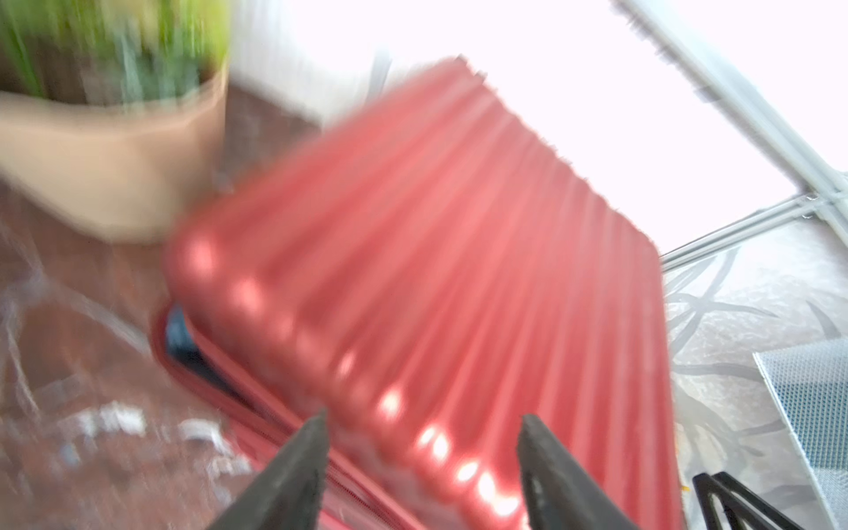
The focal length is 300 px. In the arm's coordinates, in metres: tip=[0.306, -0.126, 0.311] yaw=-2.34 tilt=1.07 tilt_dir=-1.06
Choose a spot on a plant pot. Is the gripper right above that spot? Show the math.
Plant pot: at (116, 168)
Spot straight below the gripper: (349, 439)
Gap right in the picture ≈ -0.186 m
Gap up in the picture ≈ 0.175 m
Picture right, in the arm's axes = (cos(yaw), sin(yaw)) = (cos(-2.34), sin(-2.34)) = (-0.696, -0.718)
Picture up, in the arm's axes = (-sin(yaw), cos(yaw)) = (0.718, -0.696)
Move = gap right · picture right + gap up · picture up = -0.186 · (-0.696, -0.718) + 0.175 · (0.718, -0.696) = (0.255, 0.012) m
Target = tip + move = (0.306, -0.126) + (0.255, 0.012) = (0.561, -0.114) m
Distance to move = √(0.255² + 0.012²) = 0.255 m
Lined up (within 0.02 m)? 0.255 ≥ 0.02, so no
